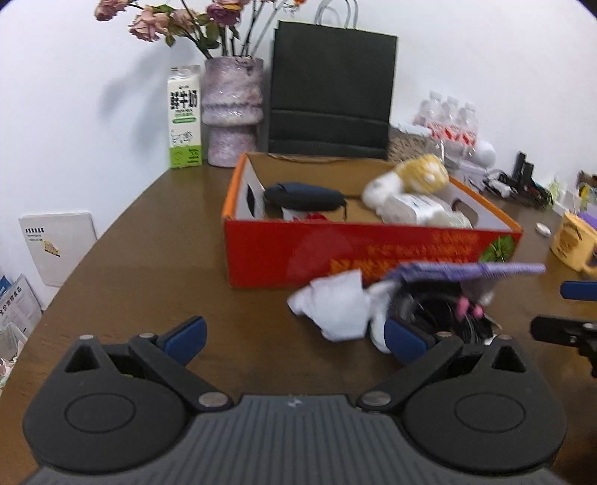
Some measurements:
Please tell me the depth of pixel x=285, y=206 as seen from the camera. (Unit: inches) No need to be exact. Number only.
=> 12
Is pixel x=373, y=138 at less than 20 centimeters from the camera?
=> No.
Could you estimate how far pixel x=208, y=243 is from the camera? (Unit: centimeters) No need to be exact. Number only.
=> 32
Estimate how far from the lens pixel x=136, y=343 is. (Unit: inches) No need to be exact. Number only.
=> 3
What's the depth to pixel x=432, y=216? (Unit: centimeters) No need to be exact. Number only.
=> 32
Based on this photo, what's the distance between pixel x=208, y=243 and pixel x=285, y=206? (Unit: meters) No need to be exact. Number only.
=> 0.10
